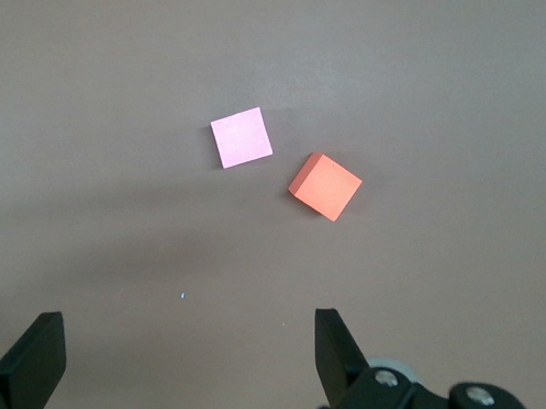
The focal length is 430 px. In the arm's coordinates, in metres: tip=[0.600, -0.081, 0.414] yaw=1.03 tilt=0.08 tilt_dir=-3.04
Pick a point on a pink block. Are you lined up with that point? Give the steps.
Pink block: at (241, 133)
Spot straight below the gripper: (223, 191)
Gap right in the image: about 0.025 m
Gap up in the image: about 0.078 m
Image right, in the arm's axes = (cos(yaw), sin(yaw)) = (cos(1.03), sin(1.03)) = (0.515, 0.857)
Image up, in the arm's axes = (-sin(yaw), cos(yaw)) = (-0.857, 0.515)
Move = gap right * image right + gap up * image up = 0.025 * (0.515, 0.857) + 0.078 * (-0.857, 0.515) = (-0.054, 0.062) m
New position = tip + move = (0.600, -0.081) + (-0.054, 0.062) = (0.546, -0.019) m
Length of the move = sqrt((-0.054)^2 + 0.062^2) = 0.082 m
Lined up (within 0.02 m)? 0.082 >= 0.02, so no
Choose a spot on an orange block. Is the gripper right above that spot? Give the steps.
Orange block: at (323, 183)
Spot straight below the gripper: (223, 191)
Gap right in the image: about 0.125 m
Gap up in the image: about 0.014 m
Image right, in the arm's axes = (cos(yaw), sin(yaw)) = (cos(1.03), sin(1.03)) = (0.515, 0.857)
Image up, in the arm's axes = (-sin(yaw), cos(yaw)) = (-0.857, 0.515)
Move = gap right * image right + gap up * image up = 0.125 * (0.515, 0.857) + 0.014 * (-0.857, 0.515) = (0.052, 0.114) m
New position = tip + move = (0.600, -0.081) + (0.052, 0.114) = (0.652, 0.033) m
Length of the move = sqrt(0.052^2 + 0.114^2) = 0.125 m
Lined up (within 0.02 m)? 0.125 >= 0.02, so no
